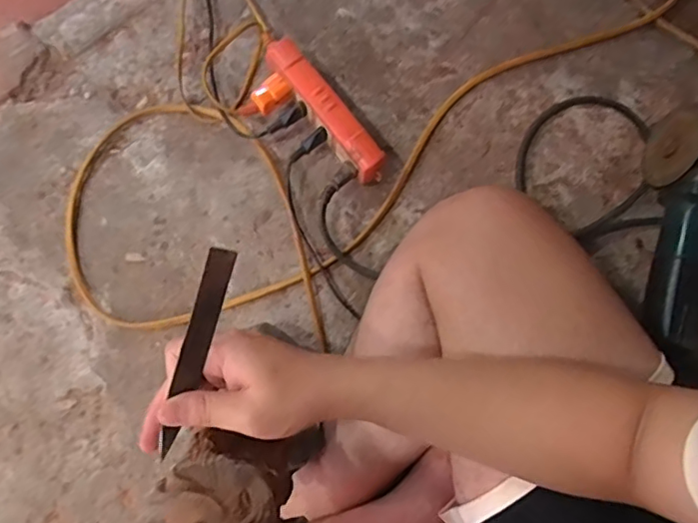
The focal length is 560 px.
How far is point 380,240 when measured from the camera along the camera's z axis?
674 millimetres

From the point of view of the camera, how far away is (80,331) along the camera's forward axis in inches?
26.40

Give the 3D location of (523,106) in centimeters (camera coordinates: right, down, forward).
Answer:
(21.1, -18.7, 67.4)

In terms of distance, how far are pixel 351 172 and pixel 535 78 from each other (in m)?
0.27

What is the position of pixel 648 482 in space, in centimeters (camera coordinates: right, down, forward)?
(20.3, 15.0, 37.8)

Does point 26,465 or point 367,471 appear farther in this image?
point 26,465

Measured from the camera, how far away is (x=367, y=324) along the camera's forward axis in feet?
1.76

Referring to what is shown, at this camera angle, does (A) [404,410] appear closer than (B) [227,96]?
Yes

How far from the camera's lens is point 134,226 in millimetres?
680

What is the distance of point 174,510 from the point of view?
354 mm

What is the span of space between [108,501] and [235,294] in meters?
0.28

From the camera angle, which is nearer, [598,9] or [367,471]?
[367,471]

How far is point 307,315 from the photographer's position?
666 millimetres

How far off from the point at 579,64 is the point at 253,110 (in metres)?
0.40

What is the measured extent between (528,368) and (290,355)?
17.2 centimetres

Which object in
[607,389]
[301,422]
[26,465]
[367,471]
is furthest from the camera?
[26,465]

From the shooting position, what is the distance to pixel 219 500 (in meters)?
0.36

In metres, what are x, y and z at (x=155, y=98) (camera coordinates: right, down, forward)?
(-0.242, -0.204, 0.700)

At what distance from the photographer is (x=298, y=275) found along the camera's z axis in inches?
26.08

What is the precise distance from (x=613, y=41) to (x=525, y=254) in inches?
14.14

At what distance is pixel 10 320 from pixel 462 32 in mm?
652

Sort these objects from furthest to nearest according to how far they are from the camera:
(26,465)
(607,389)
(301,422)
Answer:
(26,465) → (607,389) → (301,422)

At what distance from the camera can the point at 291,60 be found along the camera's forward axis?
25.24 inches
